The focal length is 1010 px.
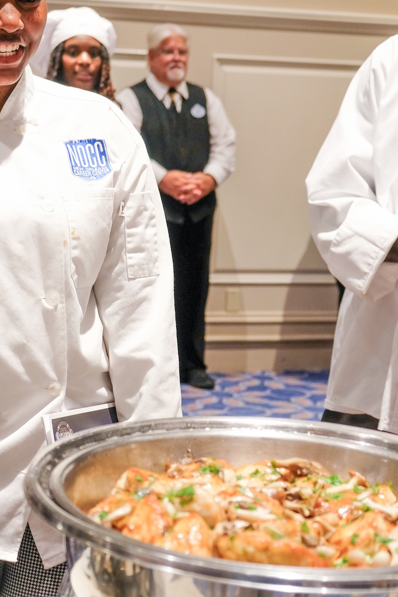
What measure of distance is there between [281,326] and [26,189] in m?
4.18

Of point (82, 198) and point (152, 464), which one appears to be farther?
point (82, 198)

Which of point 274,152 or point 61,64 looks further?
point 274,152

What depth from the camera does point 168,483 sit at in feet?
2.99

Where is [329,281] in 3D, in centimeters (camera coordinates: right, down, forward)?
(71, -9, 555)

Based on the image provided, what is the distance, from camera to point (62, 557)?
139cm

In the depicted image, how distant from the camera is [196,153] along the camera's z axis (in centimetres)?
502

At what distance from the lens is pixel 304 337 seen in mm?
5520

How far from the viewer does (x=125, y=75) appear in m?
5.15

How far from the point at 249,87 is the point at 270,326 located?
1.27 metres

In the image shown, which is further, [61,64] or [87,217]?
[61,64]

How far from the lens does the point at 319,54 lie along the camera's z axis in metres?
5.40

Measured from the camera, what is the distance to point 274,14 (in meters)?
5.19

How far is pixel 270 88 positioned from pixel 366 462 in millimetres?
4517

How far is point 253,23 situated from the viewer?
5.22m

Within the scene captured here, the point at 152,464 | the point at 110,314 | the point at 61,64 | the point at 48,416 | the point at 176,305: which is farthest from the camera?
the point at 176,305

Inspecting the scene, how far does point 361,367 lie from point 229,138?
314 centimetres

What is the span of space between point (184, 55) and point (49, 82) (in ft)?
11.2

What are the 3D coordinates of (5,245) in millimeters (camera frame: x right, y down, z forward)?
(-262, -72, 1355)

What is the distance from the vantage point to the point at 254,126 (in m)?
5.37

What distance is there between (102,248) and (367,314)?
804mm

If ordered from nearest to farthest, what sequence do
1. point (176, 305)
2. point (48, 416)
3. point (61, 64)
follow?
point (48, 416)
point (61, 64)
point (176, 305)

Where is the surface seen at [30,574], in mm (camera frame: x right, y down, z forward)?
(-238, 392, 1414)
